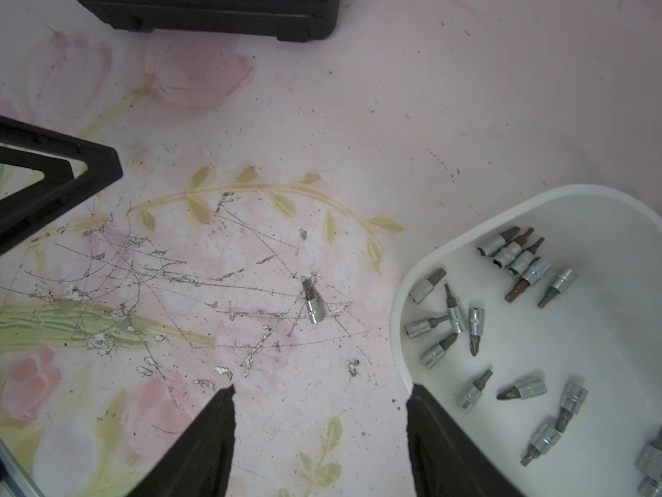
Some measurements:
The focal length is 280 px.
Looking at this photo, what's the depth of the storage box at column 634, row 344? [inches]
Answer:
8.1 inches
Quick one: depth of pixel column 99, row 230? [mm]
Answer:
250 millimetres
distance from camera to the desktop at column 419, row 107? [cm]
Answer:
23.9 centimetres
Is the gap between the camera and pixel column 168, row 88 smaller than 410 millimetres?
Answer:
Yep
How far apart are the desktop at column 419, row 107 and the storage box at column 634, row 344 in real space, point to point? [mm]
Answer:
223 millimetres
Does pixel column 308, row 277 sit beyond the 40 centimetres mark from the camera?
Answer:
Nope
